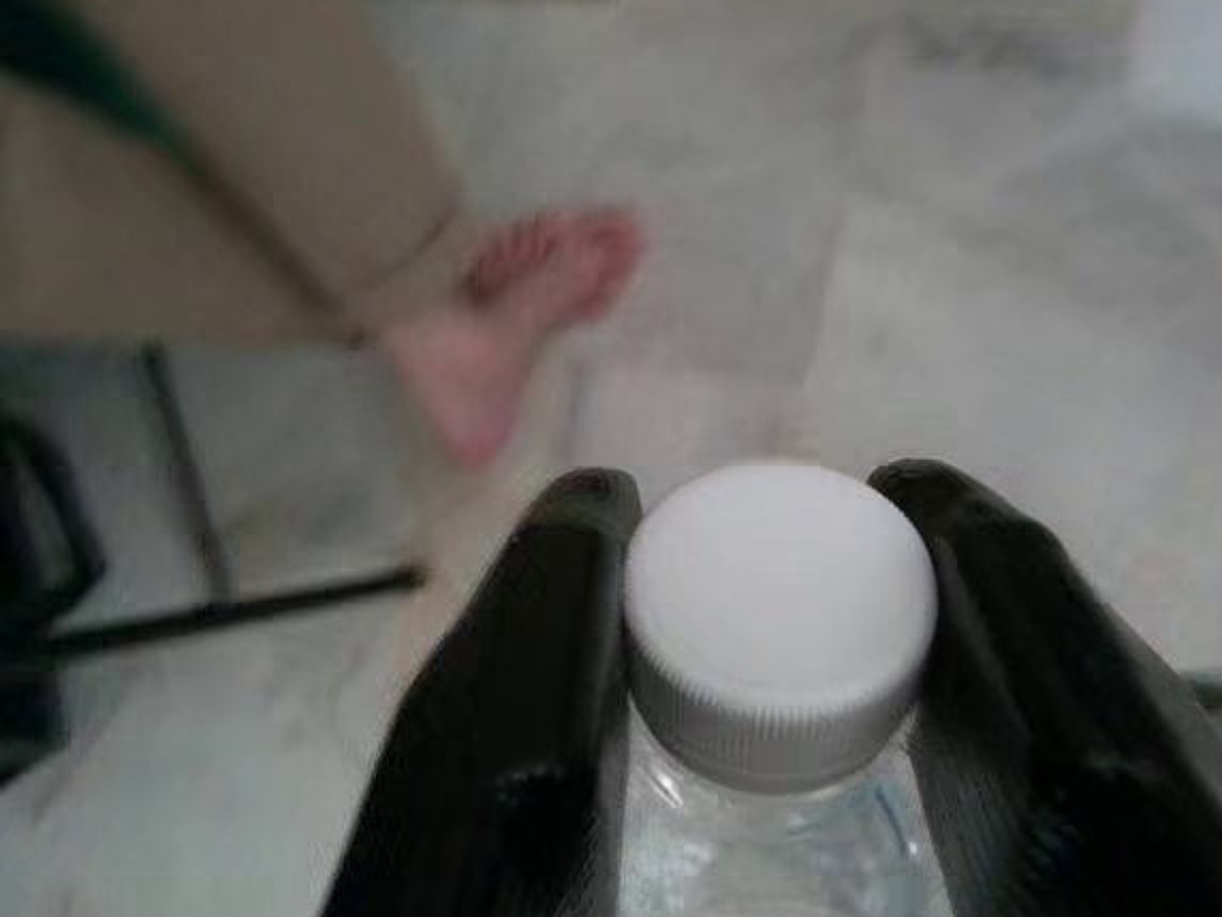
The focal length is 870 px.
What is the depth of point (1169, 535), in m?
0.606
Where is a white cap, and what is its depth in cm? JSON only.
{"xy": [780, 586], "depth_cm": 7.7}
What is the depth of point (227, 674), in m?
0.820
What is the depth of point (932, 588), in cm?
7.7
